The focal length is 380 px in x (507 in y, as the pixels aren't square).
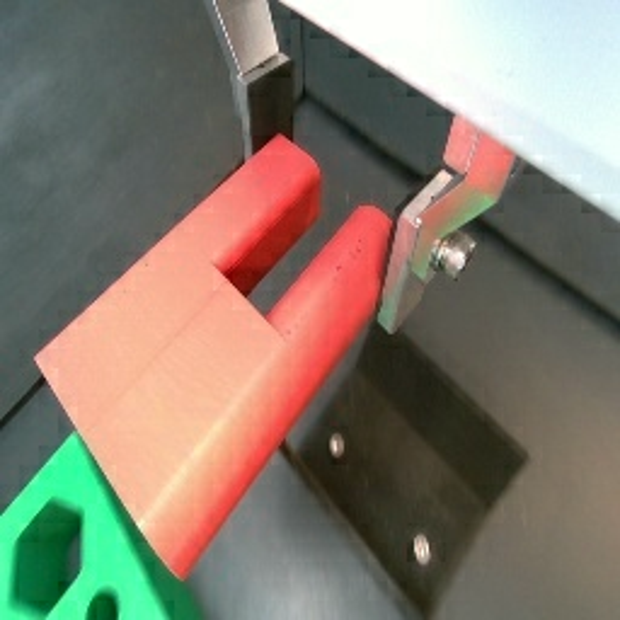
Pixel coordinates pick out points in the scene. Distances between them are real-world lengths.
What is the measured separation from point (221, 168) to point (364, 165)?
0.480 ft

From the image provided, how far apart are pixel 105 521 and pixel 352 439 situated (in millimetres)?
173

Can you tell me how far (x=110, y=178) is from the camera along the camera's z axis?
0.350m

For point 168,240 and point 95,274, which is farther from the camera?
point 95,274

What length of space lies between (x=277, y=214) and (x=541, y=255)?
255mm

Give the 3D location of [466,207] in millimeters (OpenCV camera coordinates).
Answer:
(48, -23, 112)

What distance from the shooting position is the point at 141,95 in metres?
0.353

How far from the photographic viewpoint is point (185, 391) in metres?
0.109

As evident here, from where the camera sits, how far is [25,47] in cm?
31.4

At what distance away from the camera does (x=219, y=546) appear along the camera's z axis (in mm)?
278

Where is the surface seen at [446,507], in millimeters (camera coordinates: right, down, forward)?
(98, 99, 256)

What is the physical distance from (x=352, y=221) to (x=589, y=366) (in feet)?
0.791

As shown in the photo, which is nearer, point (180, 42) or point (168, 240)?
point (168, 240)

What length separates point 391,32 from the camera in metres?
0.072

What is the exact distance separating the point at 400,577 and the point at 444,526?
39mm

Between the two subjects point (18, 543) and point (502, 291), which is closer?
point (18, 543)

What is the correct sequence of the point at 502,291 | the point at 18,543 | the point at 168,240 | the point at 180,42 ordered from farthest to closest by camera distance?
1. the point at 180,42
2. the point at 502,291
3. the point at 18,543
4. the point at 168,240

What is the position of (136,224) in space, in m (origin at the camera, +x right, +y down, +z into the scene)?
(-0.160, -0.064, 0.364)

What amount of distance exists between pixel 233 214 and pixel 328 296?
0.044 metres

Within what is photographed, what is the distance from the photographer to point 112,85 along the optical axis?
342mm

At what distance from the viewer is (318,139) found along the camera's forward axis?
0.405 metres

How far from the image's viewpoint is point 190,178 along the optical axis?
38.0 centimetres

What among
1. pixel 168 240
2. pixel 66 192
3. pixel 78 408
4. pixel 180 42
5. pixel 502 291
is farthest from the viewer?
pixel 180 42
